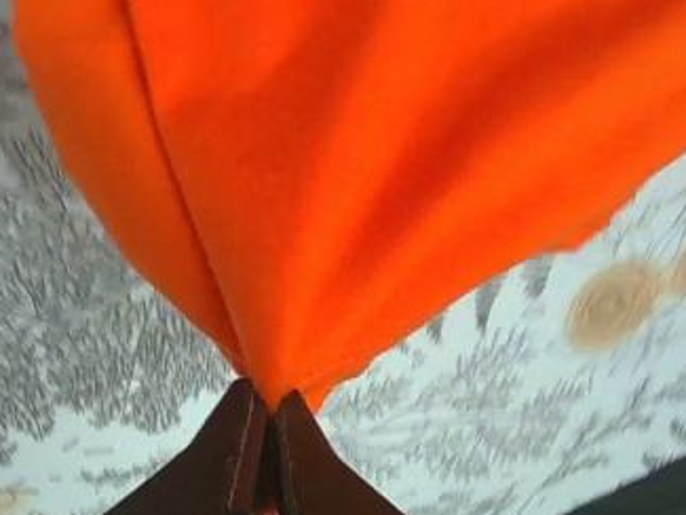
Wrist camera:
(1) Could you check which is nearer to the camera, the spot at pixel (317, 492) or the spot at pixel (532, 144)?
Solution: The spot at pixel (317, 492).
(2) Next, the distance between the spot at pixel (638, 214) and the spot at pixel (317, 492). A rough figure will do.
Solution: About 23cm.
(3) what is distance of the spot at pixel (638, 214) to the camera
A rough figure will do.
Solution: About 30cm.
